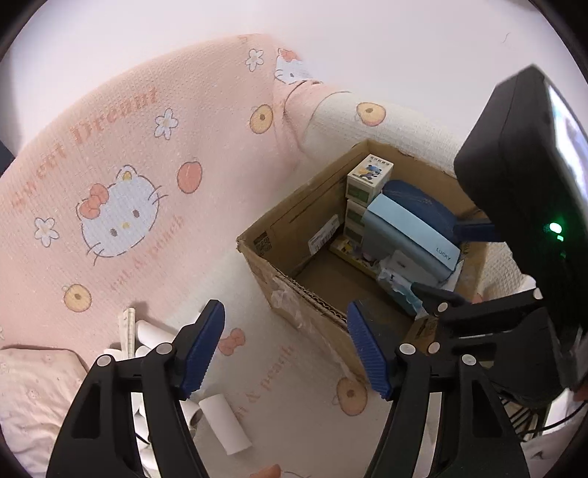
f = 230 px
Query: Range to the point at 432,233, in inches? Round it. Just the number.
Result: 11
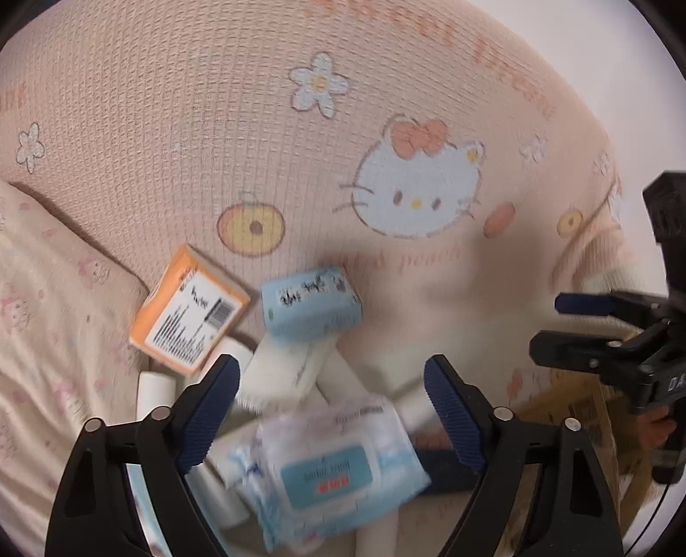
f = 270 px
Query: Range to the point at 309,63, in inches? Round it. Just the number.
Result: 7
